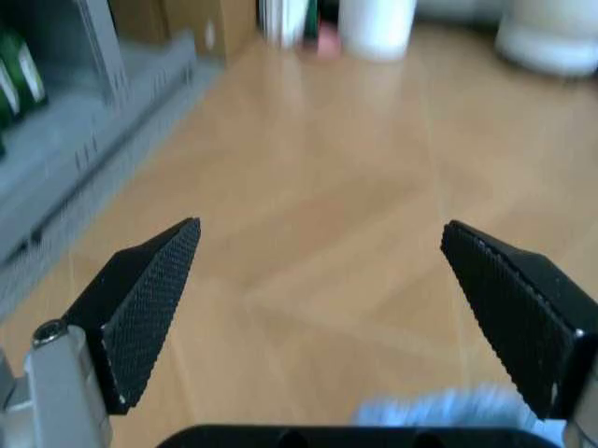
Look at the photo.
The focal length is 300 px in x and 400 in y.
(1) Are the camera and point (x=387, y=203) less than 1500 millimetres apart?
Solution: yes
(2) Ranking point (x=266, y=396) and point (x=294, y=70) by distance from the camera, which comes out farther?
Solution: point (x=294, y=70)
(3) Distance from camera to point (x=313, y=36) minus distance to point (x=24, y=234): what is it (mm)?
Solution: ~734 millimetres
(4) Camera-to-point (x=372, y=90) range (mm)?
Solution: ~1174 millimetres
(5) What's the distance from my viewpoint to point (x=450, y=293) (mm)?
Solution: ~613 millimetres
